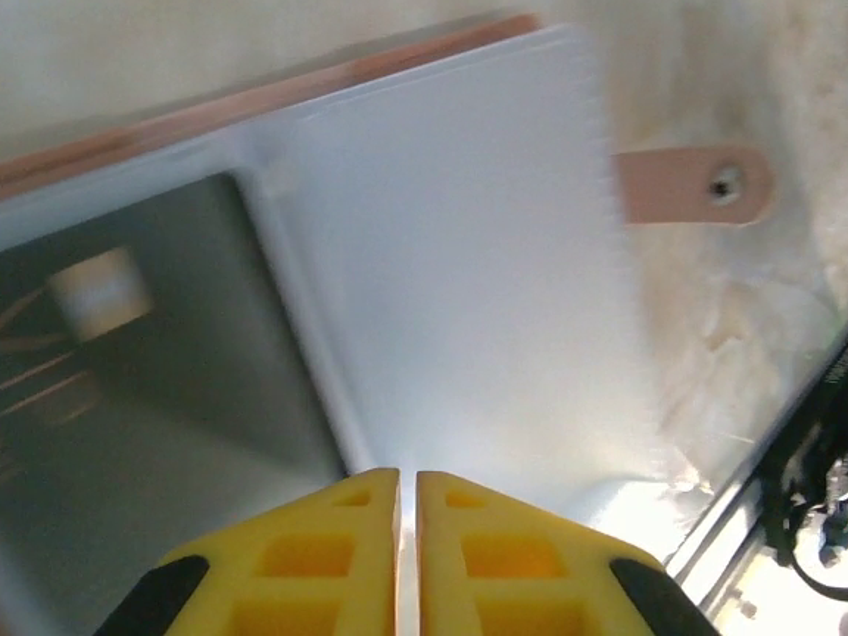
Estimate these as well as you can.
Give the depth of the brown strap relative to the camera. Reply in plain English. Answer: That's 5.9 inches.
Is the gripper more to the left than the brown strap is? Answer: yes
